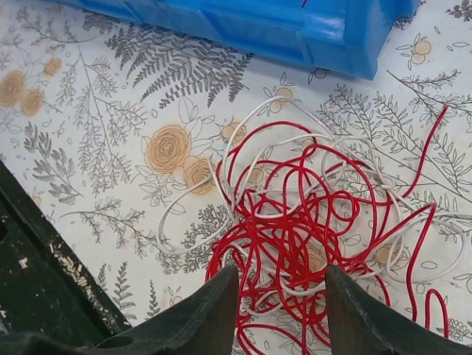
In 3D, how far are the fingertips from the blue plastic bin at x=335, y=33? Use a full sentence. The gap between the jaw tips and the blue plastic bin is about 13.0 centimeters.
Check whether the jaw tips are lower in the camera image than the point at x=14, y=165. Yes.
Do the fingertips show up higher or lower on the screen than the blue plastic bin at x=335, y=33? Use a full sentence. The fingertips are lower in the photo.
